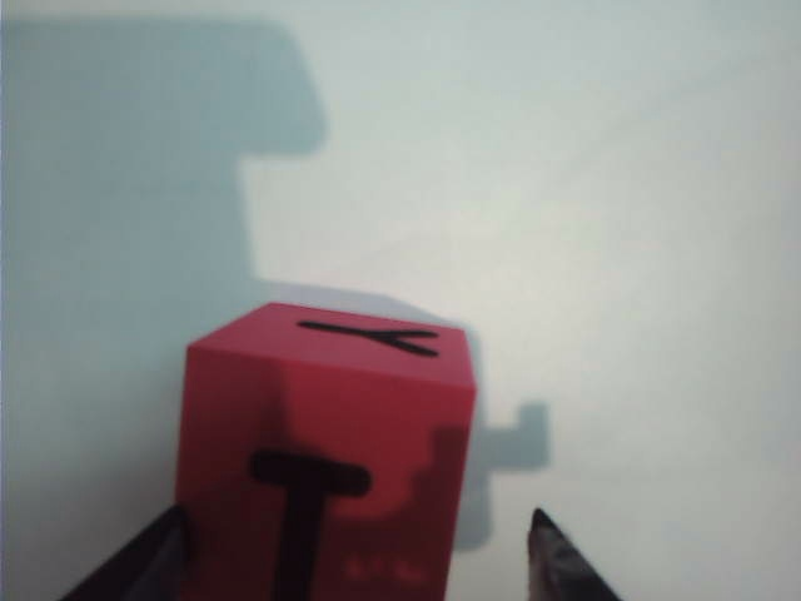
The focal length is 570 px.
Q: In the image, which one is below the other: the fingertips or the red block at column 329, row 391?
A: the fingertips
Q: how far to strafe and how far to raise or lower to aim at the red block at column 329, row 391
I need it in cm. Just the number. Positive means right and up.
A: (0, 2)
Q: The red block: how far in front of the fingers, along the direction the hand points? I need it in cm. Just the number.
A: 1
